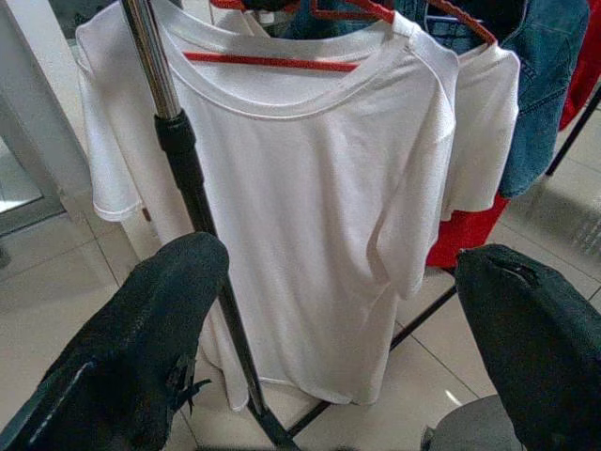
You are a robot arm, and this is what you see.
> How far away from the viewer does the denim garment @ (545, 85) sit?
The camera is 51.9 centimeters from the denim garment @ (545, 85).
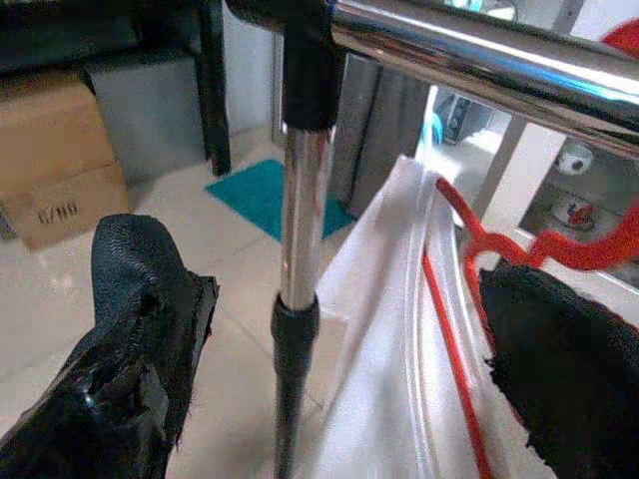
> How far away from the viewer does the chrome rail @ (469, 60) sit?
The camera is 11.5 centimeters from the chrome rail @ (469, 60).
